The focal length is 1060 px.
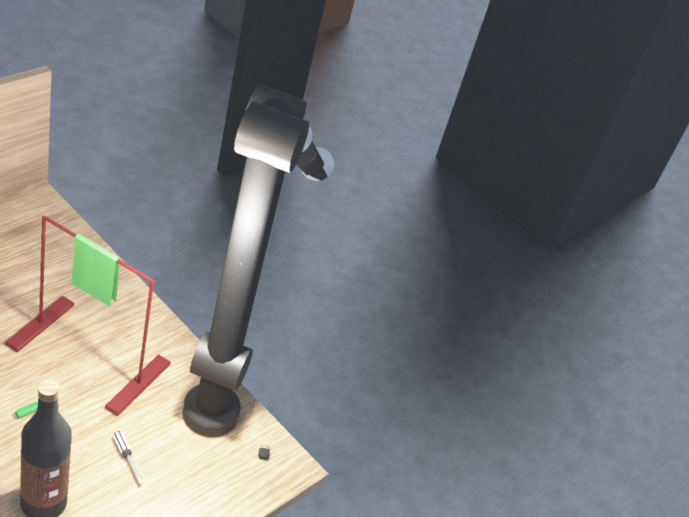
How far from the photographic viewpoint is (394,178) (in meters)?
3.691

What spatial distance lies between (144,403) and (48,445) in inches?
13.89

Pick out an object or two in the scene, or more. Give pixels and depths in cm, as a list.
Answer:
- plug (27, 410): 187.4 cm

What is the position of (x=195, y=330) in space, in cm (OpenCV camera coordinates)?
(-42.1, 20.3, 298.9)

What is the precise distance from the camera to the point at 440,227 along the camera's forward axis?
355.5 centimetres

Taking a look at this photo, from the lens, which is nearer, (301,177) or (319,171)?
(319,171)

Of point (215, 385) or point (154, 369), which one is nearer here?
point (215, 385)

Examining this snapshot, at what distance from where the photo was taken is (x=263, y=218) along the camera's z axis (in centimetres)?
162.2

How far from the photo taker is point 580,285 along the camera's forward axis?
3492 millimetres

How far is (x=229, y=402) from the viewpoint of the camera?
193.3 cm

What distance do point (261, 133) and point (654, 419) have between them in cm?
202.0

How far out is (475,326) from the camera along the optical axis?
127.84 inches

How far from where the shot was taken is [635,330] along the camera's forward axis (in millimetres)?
3391

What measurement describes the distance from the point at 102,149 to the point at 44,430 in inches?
78.49

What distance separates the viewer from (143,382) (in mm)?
1976

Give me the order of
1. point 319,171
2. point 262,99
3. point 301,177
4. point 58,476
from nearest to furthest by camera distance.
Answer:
point 58,476 → point 262,99 → point 319,171 → point 301,177

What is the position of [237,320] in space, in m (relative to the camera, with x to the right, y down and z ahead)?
(-0.178, 0.104, 1.762)

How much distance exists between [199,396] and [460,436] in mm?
1187
